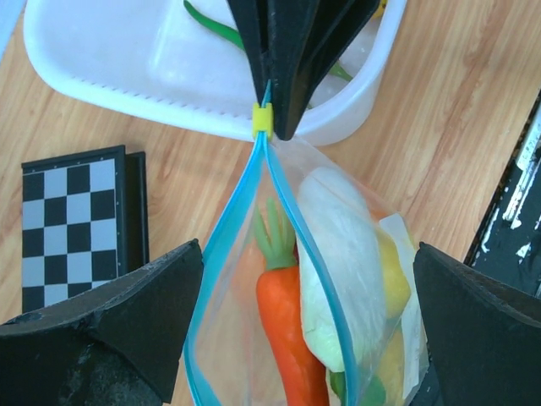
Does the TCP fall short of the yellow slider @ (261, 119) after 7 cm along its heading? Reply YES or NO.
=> NO.
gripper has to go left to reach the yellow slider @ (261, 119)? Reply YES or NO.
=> YES.
